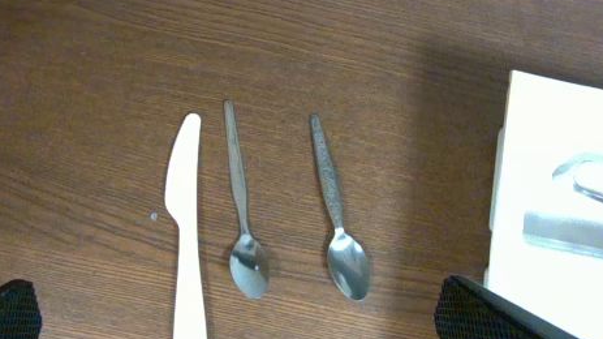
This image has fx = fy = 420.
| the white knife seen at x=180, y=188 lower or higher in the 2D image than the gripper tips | Higher. |
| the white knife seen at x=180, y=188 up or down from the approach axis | Down. |
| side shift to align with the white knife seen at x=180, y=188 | 0.04 m left. |
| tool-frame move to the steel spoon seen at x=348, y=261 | 0.08 m right, then 0.13 m down, then 0.16 m forward. |
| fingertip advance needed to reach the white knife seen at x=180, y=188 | 0.19 m. |
